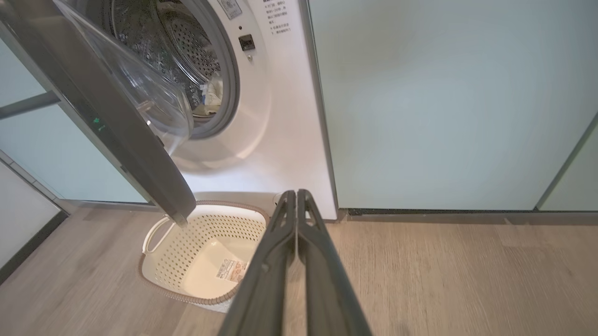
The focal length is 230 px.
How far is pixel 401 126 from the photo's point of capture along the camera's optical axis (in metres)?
0.40

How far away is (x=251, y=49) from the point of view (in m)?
0.37

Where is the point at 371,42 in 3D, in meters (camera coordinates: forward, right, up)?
(0.316, 0.103, 0.174)

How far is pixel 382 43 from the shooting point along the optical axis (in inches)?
12.38

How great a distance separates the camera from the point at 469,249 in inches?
20.84

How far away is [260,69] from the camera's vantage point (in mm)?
389

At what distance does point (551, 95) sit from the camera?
31.6 cm

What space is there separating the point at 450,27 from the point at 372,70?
107 mm

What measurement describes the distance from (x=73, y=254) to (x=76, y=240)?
0.284ft

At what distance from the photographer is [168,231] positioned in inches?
22.86

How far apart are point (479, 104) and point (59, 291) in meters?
1.25

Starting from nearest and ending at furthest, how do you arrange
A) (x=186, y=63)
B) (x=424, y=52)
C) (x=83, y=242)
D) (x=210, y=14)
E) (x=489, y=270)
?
(x=424, y=52)
(x=210, y=14)
(x=489, y=270)
(x=186, y=63)
(x=83, y=242)

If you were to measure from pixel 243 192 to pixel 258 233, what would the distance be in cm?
11.6

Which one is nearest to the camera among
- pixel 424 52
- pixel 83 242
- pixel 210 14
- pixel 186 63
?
pixel 424 52

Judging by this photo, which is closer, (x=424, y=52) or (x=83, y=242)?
(x=424, y=52)

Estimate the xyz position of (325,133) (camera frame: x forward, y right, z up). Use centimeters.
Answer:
(44.6, 5.4, 6.6)

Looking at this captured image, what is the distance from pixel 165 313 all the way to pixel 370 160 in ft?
2.03

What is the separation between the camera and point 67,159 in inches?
27.95

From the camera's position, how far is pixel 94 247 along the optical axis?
831 millimetres

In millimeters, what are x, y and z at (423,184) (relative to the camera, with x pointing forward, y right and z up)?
(478, 264, -36)

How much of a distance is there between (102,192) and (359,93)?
3.133 feet

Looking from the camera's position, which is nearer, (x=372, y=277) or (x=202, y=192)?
(x=372, y=277)

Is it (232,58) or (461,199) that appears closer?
(232,58)
